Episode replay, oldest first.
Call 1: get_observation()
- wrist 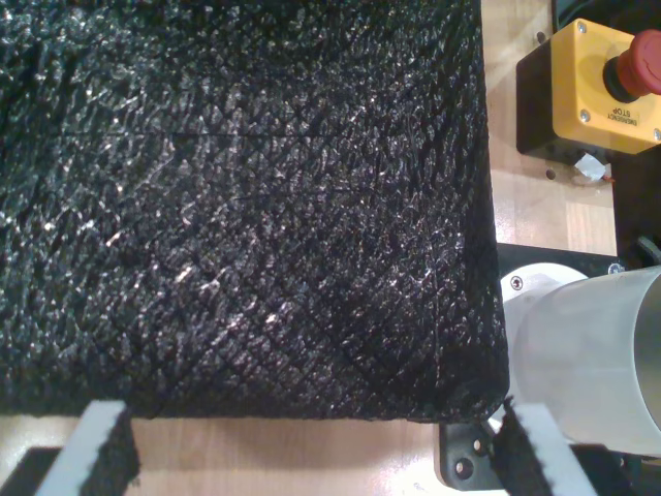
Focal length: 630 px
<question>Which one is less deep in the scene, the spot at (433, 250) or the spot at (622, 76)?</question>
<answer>The spot at (433, 250)</answer>
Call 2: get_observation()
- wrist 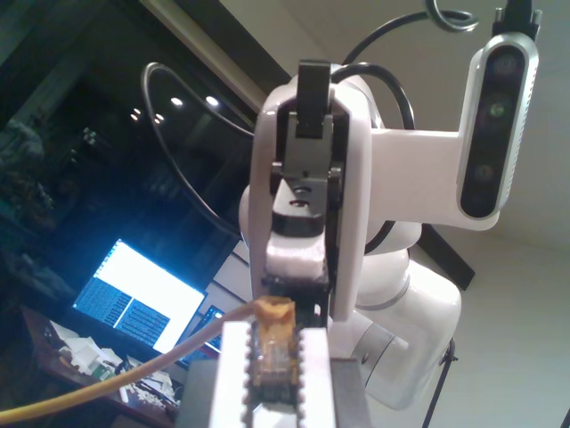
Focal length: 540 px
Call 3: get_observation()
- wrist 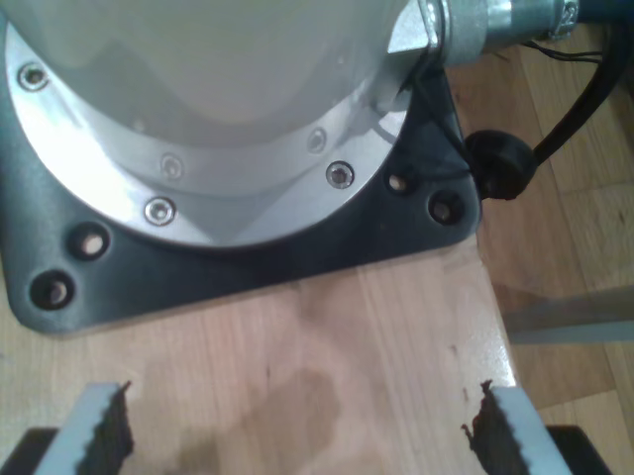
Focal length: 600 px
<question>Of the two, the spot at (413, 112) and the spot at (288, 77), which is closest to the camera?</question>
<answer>The spot at (288, 77)</answer>
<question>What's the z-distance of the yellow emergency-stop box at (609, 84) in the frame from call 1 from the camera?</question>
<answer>~37.3 centimetres</answer>
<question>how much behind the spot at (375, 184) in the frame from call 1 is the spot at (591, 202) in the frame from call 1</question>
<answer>~16.2 centimetres</answer>
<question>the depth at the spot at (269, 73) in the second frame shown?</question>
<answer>~229.3 centimetres</answer>
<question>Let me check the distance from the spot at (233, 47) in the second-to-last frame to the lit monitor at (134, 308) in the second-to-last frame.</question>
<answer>~114.5 centimetres</answer>
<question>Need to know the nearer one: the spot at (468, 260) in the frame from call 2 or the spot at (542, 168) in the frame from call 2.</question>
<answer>The spot at (542, 168) in the frame from call 2</answer>
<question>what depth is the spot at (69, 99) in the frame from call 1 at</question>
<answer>~23.9 centimetres</answer>
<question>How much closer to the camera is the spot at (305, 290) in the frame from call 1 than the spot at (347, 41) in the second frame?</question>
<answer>191.6 centimetres</answer>
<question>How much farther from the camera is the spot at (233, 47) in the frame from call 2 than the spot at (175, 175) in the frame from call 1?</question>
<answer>204.9 centimetres</answer>
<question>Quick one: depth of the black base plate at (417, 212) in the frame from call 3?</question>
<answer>~19.3 centimetres</answer>
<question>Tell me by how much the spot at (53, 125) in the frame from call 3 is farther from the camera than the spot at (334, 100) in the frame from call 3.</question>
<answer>~3.2 centimetres</answer>
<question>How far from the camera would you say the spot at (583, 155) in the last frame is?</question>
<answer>~111.8 centimetres</answer>
